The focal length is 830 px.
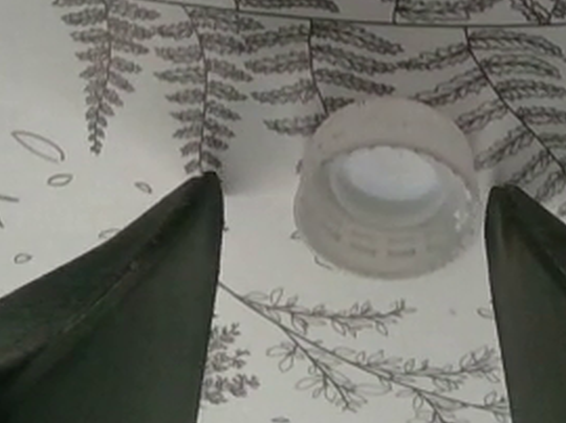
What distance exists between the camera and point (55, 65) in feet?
0.467

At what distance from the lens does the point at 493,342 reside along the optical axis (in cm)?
17.5

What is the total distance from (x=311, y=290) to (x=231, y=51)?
0.057 meters

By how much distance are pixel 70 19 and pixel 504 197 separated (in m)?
0.076

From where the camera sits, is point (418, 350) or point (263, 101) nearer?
point (263, 101)

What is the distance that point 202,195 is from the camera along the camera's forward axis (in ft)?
0.450

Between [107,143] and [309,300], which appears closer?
[107,143]

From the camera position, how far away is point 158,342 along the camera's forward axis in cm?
10.6

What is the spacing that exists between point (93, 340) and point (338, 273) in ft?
0.292

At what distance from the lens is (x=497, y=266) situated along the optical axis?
131 millimetres

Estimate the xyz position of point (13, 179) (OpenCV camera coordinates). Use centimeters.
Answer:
(-5.0, -0.7, 16.1)

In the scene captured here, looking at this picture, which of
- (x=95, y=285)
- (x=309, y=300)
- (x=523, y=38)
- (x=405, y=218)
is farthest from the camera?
(x=309, y=300)

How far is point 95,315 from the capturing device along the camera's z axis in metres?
0.089

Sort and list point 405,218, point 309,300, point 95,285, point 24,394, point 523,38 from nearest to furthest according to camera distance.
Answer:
point 24,394 → point 95,285 → point 523,38 → point 405,218 → point 309,300

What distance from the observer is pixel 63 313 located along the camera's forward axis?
3.56 inches

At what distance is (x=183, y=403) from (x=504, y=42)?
7.3 centimetres

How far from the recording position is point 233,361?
18.9 centimetres

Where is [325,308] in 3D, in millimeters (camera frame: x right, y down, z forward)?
(9, 20, 174)

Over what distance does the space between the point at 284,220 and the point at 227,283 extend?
0.85 inches

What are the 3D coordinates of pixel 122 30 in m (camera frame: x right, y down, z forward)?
(-0.026, -0.030, 0.136)

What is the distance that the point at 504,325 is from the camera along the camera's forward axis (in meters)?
0.125

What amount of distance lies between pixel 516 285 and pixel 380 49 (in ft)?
0.142

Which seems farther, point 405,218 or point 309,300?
point 309,300
